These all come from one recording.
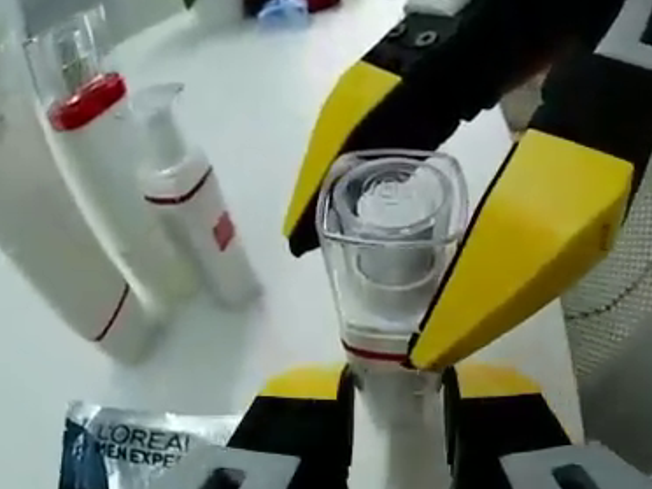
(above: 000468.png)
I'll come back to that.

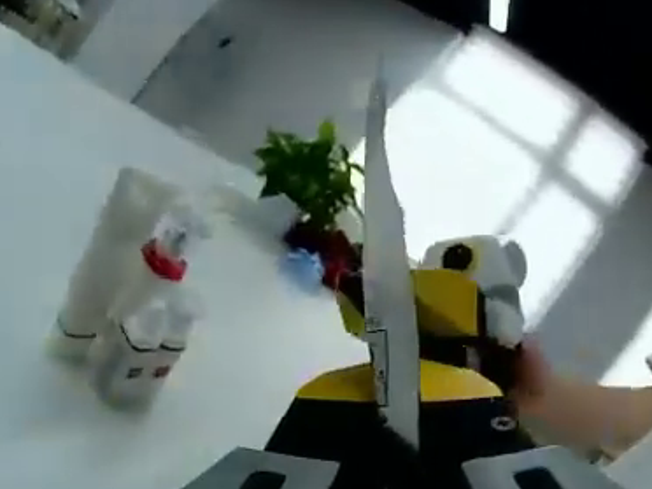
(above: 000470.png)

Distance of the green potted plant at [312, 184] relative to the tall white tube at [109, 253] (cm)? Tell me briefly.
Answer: approx 79.6 centimetres
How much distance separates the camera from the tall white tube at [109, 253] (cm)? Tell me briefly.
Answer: Somewhere near 23.9 centimetres.
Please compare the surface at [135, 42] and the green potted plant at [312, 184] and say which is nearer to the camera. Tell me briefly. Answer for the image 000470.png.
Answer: The green potted plant at [312, 184], I think.
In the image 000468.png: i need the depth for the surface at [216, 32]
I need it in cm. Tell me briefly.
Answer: Looks like 78.1 centimetres.
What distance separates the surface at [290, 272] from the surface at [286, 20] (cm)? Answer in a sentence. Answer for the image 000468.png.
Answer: It's about 64.8 centimetres.
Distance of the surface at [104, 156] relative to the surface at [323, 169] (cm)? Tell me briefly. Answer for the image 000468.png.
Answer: Just about 12.2 centimetres.
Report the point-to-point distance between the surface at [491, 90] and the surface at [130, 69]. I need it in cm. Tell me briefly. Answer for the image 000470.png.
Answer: Around 271.3 centimetres, point to point.
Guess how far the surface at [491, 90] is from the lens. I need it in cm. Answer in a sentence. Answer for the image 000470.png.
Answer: It's 224.5 centimetres away.
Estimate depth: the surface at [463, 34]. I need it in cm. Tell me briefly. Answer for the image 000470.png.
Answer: Approximately 233.4 centimetres.
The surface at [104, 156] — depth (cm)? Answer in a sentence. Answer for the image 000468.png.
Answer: I'd estimate 14.7 centimetres.
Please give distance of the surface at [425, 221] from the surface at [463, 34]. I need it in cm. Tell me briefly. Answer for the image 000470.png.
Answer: About 148.9 centimetres apart.
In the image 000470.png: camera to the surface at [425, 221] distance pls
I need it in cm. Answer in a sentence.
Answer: It's about 230.6 centimetres away.
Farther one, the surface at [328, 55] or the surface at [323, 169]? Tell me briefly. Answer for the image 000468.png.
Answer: the surface at [328, 55]
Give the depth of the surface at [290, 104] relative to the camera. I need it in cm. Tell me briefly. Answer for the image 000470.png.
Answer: Somewhere near 264.5 centimetres.
